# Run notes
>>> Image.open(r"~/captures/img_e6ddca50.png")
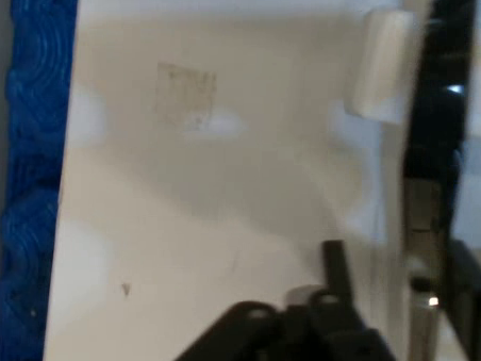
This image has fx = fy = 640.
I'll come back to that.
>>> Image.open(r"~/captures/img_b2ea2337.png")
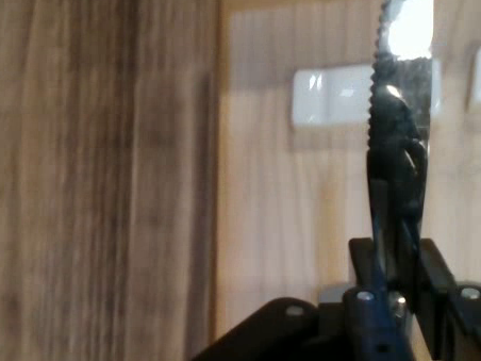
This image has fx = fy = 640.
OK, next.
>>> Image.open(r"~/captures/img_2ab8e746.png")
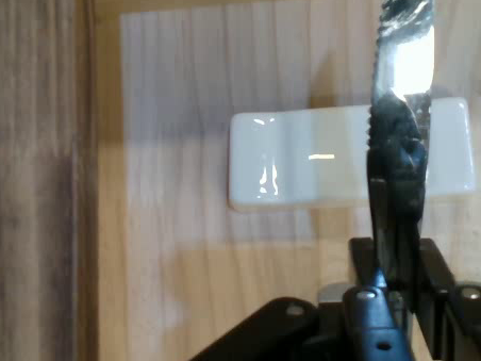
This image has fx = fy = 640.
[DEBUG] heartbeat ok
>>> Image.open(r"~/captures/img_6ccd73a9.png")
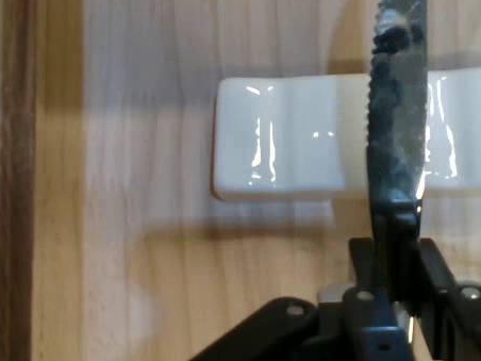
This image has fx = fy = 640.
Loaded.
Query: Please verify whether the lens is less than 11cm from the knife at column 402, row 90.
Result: No.
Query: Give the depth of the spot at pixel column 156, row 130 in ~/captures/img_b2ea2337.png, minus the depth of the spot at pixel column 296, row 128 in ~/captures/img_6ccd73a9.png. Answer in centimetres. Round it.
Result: 17cm.
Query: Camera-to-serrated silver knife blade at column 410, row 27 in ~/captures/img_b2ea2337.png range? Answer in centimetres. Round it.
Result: About 16cm.
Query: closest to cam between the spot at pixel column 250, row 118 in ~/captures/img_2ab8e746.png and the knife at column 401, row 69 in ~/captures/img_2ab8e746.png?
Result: The knife at column 401, row 69 in ~/captures/img_2ab8e746.png.
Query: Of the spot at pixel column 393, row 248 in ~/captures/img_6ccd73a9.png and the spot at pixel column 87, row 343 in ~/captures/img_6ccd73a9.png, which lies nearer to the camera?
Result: The spot at pixel column 393, row 248 in ~/captures/img_6ccd73a9.png.
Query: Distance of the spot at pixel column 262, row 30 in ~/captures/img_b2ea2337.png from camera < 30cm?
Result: No.
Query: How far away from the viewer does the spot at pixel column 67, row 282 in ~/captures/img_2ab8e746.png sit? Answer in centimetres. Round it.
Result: About 20cm.
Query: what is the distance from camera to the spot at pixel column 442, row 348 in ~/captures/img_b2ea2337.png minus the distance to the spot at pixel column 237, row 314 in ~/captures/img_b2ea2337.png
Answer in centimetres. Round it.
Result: About -33cm.
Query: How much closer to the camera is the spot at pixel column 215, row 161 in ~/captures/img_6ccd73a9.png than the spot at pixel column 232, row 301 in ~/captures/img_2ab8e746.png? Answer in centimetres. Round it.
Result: 7cm.
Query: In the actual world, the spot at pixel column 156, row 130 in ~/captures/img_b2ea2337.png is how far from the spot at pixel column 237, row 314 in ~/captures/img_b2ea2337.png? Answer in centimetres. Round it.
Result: About 16cm.
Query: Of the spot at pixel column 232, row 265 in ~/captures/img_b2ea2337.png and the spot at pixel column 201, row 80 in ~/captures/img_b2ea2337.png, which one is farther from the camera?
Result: The spot at pixel column 232, row 265 in ~/captures/img_b2ea2337.png.
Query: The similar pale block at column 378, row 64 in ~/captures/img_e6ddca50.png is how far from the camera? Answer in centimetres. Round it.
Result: About 18cm.
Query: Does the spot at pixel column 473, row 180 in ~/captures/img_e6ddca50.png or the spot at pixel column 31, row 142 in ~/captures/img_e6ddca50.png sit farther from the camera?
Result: The spot at pixel column 31, row 142 in ~/captures/img_e6ddca50.png.
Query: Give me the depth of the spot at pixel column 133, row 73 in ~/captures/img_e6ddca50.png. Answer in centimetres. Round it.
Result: About 21cm.
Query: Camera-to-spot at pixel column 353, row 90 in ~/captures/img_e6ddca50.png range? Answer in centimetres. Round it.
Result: About 19cm.
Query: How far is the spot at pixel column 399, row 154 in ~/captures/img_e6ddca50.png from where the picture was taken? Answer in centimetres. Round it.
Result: About 20cm.
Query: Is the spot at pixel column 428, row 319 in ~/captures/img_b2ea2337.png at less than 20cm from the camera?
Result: Yes.
